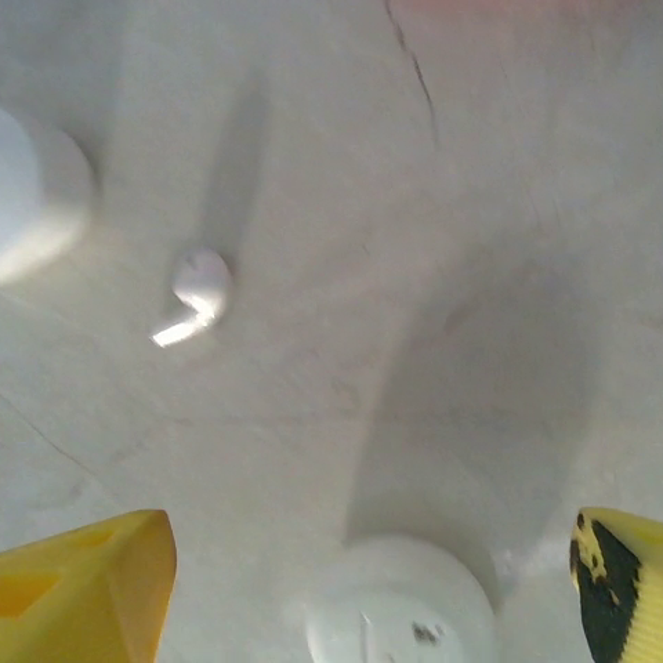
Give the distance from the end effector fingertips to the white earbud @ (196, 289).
about 8.7 cm
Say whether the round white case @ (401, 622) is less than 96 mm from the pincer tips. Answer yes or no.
yes
